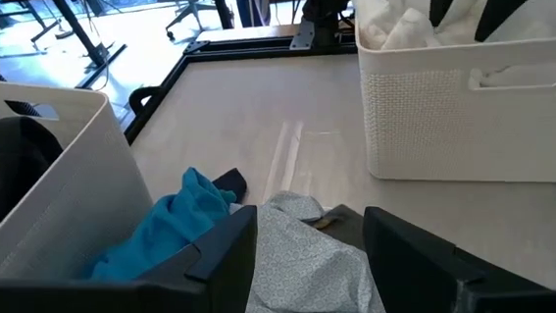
- From the camera, how far is point (x=135, y=185)?
- It's about 42.4 cm away.
- Can you tell how far point (x=117, y=91) is from the camera?
- Maybe 274.0 cm.
- Find the depth of point (x=429, y=43).
- About 34.7 cm.
